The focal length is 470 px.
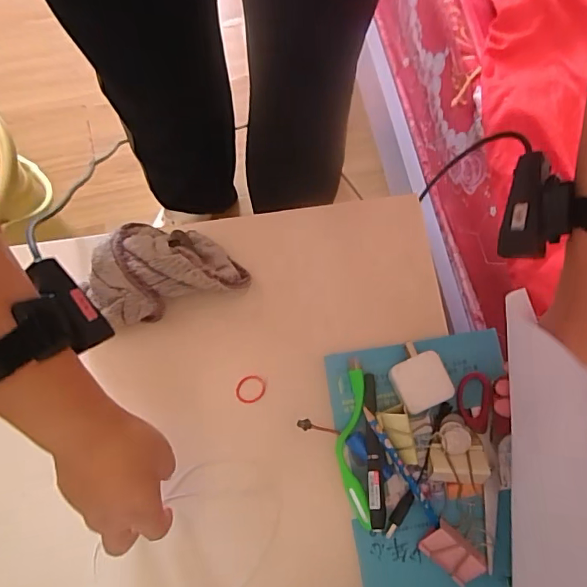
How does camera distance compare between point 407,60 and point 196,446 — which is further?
point 407,60

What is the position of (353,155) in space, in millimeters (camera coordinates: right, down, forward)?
(123, -259, 936)

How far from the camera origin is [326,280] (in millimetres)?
505

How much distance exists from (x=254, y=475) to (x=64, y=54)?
1.429 meters

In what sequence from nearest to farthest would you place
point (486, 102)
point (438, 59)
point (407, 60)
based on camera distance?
point (486, 102)
point (438, 59)
point (407, 60)

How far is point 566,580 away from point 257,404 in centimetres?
29.1

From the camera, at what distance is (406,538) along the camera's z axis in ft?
1.277

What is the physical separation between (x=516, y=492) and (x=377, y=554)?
0.429ft

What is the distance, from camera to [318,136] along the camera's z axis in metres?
0.673

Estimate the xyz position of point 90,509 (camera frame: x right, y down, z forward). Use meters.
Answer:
(-0.151, 0.165, 0.353)

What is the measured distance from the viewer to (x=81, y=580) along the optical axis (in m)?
0.409

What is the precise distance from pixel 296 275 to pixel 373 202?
11.5 centimetres

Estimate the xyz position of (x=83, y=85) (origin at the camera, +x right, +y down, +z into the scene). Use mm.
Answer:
(-586, -580, 1468)

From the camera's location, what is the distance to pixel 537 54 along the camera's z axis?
0.577 m

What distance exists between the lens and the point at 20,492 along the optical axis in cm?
44.0

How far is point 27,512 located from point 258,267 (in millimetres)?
317

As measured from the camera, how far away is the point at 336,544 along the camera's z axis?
0.402 m

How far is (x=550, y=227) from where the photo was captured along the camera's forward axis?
1.014 feet

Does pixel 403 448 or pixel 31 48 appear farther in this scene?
pixel 31 48

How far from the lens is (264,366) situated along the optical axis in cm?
47.8

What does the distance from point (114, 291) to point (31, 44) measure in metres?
1.243

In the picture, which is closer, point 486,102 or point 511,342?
point 511,342

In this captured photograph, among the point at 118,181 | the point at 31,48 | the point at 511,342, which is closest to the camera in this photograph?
the point at 511,342
